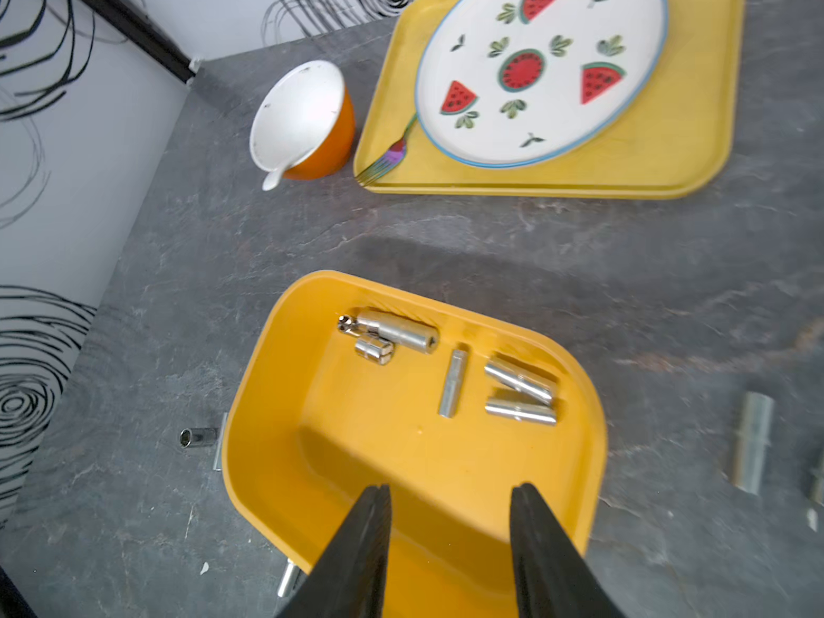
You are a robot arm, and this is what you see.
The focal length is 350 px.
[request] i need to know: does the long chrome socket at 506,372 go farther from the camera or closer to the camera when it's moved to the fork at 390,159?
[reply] farther
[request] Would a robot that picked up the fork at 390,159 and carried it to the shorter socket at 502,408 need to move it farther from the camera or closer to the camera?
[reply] closer
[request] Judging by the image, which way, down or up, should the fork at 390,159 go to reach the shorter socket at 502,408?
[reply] down
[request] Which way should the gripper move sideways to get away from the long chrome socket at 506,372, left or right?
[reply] left
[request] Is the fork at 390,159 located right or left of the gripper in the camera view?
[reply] left
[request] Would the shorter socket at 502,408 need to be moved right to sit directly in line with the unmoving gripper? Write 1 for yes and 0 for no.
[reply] 0
